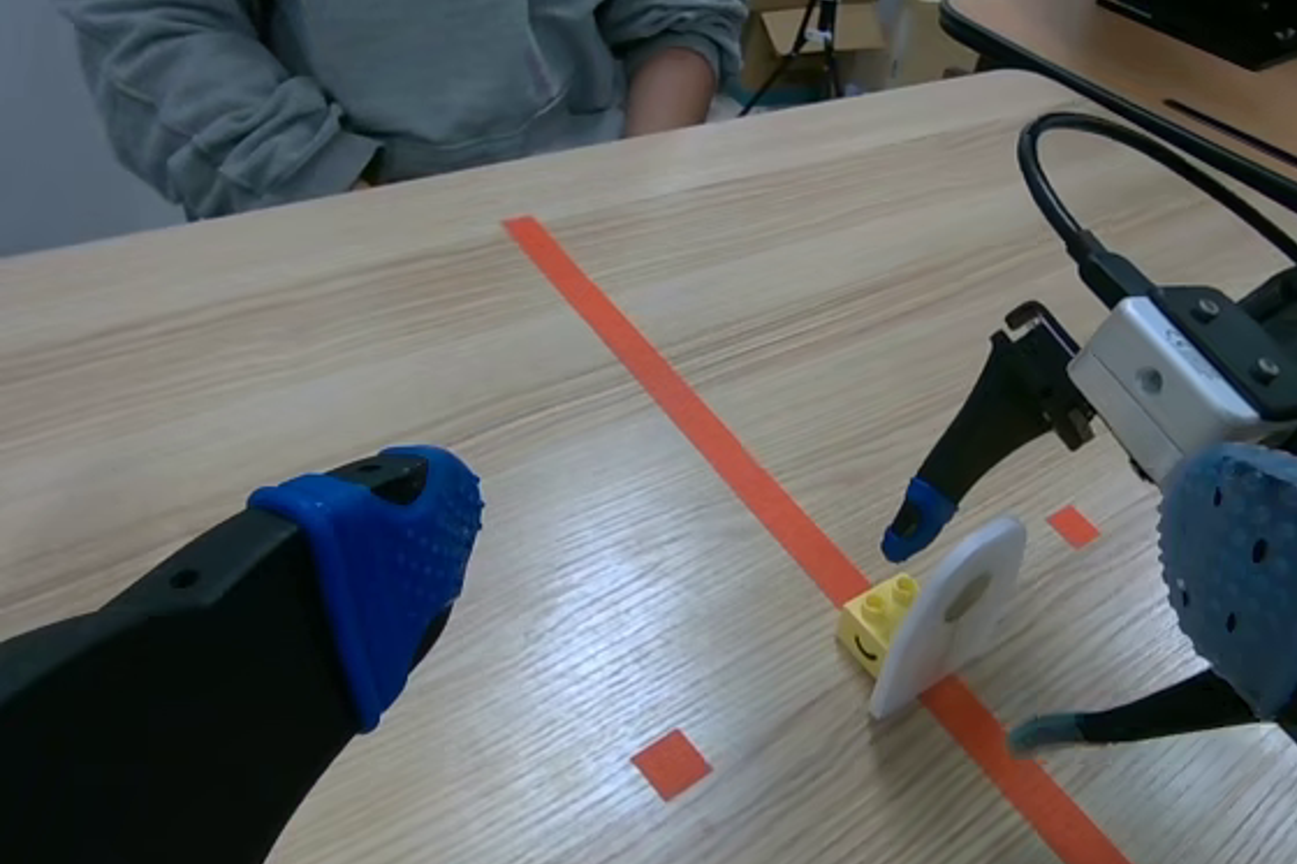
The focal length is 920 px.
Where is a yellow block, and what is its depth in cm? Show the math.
Pixel: (867, 626)
Opposite edges: (853, 655), (889, 580)
Span in the image = sqrt((889 - 853)**2 + (655 - 580)**2) = 83 px
Physical span ~ 3.1 cm
Distance from the camera = focal length * physical span / span in the image = 920 * 3.1 / 83 = 34.4 cm
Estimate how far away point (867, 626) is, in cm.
33.5
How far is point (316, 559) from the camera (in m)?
0.086
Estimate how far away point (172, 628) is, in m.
0.069
